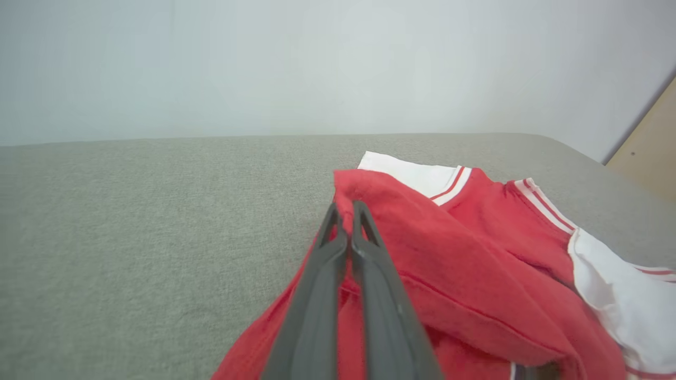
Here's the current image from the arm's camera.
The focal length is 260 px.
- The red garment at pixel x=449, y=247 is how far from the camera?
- The camera is 140 mm from the red garment at pixel x=449, y=247.
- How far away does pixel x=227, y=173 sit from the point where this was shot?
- Looks like 254 mm.
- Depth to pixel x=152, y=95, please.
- Estimated at 422 mm.
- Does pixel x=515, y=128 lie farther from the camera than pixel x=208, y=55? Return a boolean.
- True
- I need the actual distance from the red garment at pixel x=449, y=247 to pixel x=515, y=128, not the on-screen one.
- That's roughly 787 mm.
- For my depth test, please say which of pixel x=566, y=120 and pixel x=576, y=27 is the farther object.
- I think pixel x=566, y=120.
